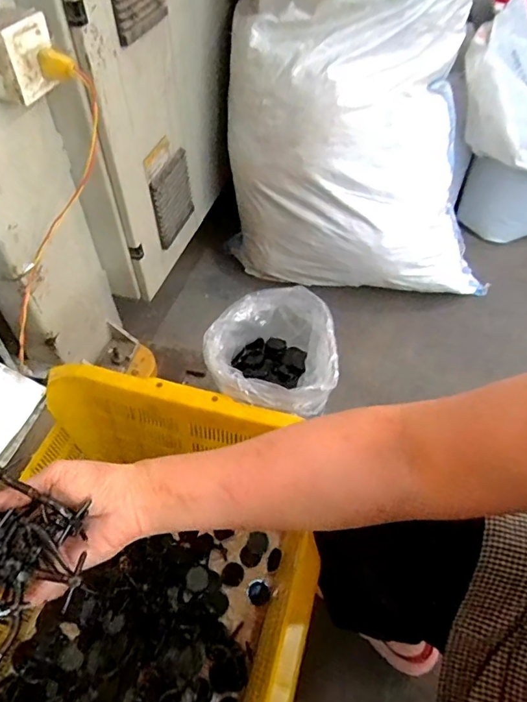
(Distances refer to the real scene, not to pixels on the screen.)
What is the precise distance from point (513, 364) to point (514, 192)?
435 millimetres

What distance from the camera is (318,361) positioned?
2.250 feet

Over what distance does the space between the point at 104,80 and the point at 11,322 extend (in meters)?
0.40

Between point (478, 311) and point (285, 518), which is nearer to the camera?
point (285, 518)

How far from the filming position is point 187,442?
2.361ft

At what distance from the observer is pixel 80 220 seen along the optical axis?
806 millimetres

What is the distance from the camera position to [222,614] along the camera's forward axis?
0.72 meters

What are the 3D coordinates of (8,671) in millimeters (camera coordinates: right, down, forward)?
(-352, 440, 677)

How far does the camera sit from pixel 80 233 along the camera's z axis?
816 millimetres

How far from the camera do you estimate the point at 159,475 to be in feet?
1.25

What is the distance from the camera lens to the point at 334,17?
0.81 meters

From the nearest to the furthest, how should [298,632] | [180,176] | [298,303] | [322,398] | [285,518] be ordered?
[285,518] → [298,632] → [322,398] → [298,303] → [180,176]

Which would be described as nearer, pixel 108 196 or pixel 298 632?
pixel 298 632

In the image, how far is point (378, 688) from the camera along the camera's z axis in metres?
0.69

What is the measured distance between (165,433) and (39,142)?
0.46m

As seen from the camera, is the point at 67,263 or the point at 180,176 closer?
the point at 67,263

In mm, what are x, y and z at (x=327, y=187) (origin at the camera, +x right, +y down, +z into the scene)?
(123, -318, 943)

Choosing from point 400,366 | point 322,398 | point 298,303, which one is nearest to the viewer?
point 322,398

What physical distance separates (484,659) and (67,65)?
0.75m

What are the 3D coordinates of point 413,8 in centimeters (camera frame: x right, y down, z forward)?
(24.7, -56.4, 79.8)

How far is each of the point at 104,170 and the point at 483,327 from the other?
0.86 metres

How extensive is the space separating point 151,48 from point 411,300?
72.2cm

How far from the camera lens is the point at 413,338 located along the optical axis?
107.1 centimetres
